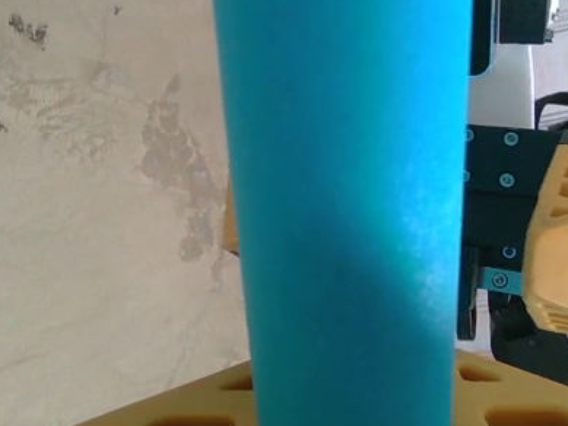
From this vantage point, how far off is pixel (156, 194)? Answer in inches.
It's roughly 19.5 in from the lens.

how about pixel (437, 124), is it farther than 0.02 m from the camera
Yes.

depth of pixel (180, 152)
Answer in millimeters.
The camera is 536 mm from pixel (180, 152).

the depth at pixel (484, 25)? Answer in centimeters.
It's 19.3 cm away.

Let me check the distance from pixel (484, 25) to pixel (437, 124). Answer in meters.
0.170 m or so.

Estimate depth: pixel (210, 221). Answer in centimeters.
The depth is 57.0 cm.

